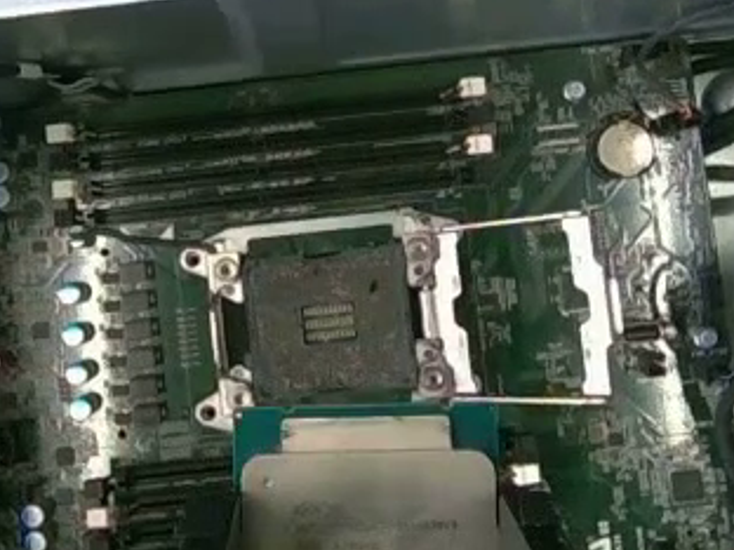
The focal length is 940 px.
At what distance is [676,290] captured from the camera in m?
0.347

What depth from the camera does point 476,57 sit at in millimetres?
343

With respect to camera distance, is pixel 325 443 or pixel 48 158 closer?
pixel 325 443

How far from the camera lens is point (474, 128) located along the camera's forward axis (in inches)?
12.91

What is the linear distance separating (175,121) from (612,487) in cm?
20.6

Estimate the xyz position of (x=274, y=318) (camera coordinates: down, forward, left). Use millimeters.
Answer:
(15, 338, 34)

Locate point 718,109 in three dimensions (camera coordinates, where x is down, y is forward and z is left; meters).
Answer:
(-0.064, 0.362, -0.135)

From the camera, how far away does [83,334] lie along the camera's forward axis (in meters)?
0.332

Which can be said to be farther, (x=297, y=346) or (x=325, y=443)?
(x=297, y=346)

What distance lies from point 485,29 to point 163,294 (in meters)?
0.148

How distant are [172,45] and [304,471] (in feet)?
0.548

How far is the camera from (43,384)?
0.339 metres

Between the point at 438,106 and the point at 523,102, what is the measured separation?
0.032m

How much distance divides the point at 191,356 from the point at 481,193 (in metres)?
0.120

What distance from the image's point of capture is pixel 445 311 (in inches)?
13.21

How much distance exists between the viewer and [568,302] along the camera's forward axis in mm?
346

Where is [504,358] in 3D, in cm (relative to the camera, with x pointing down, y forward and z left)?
(2.9, 34.5, -4.9)

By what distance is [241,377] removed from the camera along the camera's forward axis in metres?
0.339

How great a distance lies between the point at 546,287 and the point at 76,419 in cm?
17.6

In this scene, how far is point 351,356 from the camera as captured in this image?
34.0 cm
